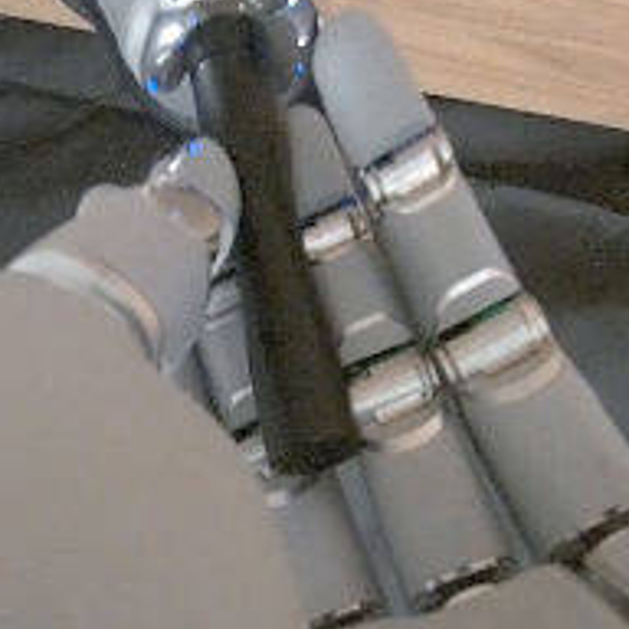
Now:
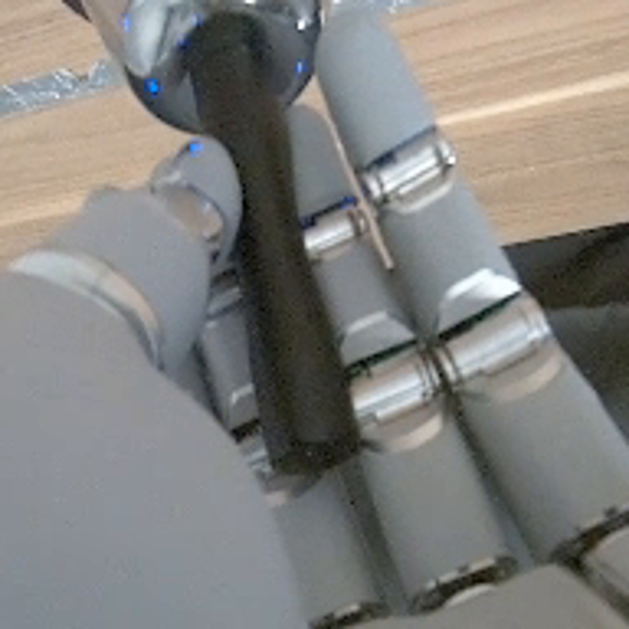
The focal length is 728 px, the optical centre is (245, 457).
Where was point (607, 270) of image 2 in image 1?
out of view
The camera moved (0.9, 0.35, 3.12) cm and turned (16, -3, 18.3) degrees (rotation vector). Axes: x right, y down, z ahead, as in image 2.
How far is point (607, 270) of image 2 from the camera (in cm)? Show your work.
In image 1: out of view, so can't triangulate
Estimated depth ≈ 54.5 cm
